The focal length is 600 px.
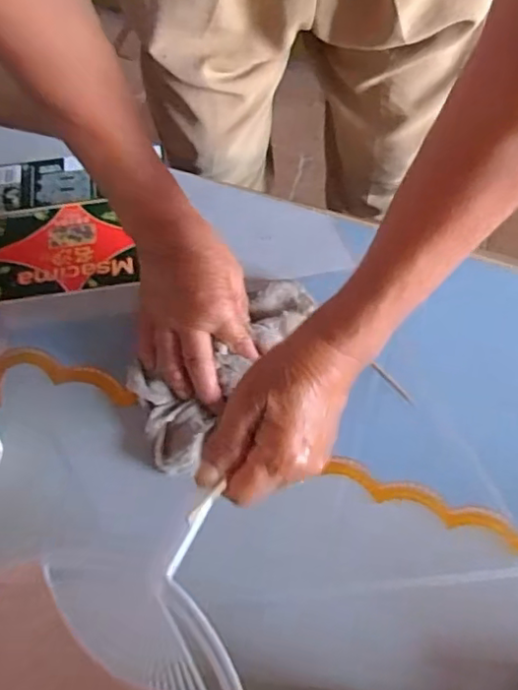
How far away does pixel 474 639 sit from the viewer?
16.16 inches

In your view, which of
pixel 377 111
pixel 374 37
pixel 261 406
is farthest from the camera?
pixel 377 111

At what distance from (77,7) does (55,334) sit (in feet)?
0.828

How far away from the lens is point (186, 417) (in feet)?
1.478

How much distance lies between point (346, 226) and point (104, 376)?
0.788ft

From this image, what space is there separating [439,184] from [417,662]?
0.301 m

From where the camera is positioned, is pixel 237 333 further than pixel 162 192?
Yes

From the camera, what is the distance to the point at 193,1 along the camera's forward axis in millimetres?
474

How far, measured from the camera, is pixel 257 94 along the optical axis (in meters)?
0.567

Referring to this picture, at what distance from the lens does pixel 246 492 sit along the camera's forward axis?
0.331 meters

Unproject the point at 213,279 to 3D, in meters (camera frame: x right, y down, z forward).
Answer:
(-0.032, -0.050, 0.427)

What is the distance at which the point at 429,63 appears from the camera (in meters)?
0.528

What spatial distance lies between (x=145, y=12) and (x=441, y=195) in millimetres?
341

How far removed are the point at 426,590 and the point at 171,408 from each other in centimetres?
21.5

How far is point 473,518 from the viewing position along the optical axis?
1.453 feet

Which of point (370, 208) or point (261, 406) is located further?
point (370, 208)

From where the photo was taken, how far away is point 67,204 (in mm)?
537

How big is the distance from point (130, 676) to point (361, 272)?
235mm

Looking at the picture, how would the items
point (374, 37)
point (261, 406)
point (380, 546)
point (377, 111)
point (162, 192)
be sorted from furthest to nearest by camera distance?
point (377, 111), point (374, 37), point (380, 546), point (162, 192), point (261, 406)

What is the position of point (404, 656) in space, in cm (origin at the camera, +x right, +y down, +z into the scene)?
(9.4, 19.5, 40.5)

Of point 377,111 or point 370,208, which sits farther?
point 370,208

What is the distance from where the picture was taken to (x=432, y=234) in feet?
0.975

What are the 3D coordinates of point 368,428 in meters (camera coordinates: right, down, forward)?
(0.084, 0.060, 0.463)
